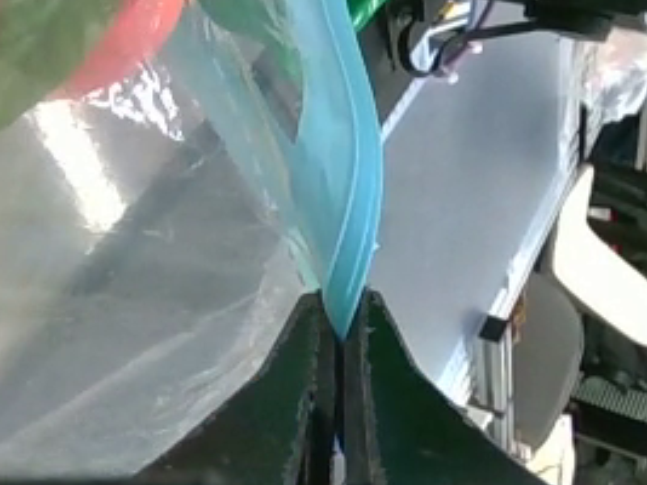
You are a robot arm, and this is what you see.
Measured from the camera, the farther of the spot at pixel (410,340) and the spot at pixel (359,442) is the spot at pixel (410,340).
Comparing the spot at pixel (546,129) with the spot at pixel (442,73), the object at greater depth is the spot at pixel (546,129).
The straight-line distance between the spot at pixel (522,355) and the spot at pixel (546,129) is 0.642 metres.
The camera sees the spot at pixel (570,122) at a depth of 1.098 metres.
The Euclidean distance from the spot at pixel (626,3) to the spot at pixel (442,73) measures 0.172 metres.
The spot at pixel (410,340) lies at a distance from the spot at pixel (359,442) of about 0.704 metres.
In camera coordinates, the spot at pixel (626,3) has a depth of 0.543 metres.
